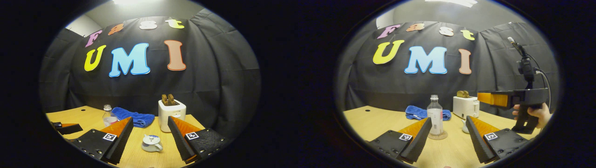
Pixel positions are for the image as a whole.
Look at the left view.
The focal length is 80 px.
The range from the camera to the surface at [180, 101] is 53 centimetres.
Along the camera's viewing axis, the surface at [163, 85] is 54 centimetres out.
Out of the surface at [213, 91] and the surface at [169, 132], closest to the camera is the surface at [169, 132].
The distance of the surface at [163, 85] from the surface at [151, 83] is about 9 centimetres.
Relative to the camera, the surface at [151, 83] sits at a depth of 54 centimetres.
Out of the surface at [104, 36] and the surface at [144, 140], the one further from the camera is the surface at [104, 36].
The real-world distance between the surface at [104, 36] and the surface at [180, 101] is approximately 113 centimetres.
